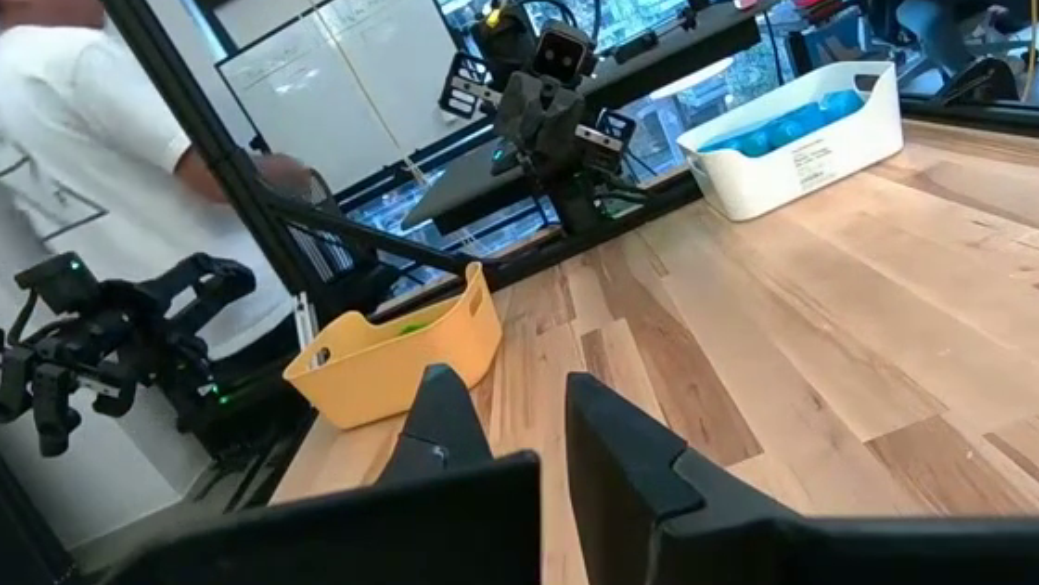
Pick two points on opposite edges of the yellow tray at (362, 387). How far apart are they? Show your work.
Physical span ≈ 20.1 cm
Opposite edges: (300, 392), (495, 315)
Span in pixels = √((495 - 300)² + (392 - 315)²) = 210 px
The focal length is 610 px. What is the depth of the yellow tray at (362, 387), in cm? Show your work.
Depth = focal length · physical span / span in pixels = 610 · 20.1 / 210 = 58.4 cm
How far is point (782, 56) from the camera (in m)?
2.40
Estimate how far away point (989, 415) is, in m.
0.28
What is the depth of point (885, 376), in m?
0.33
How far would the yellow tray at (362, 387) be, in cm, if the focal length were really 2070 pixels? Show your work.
Depth = focal length · physical span / span in pixels = 2070 · 20.1 / 210 = 198.1 cm
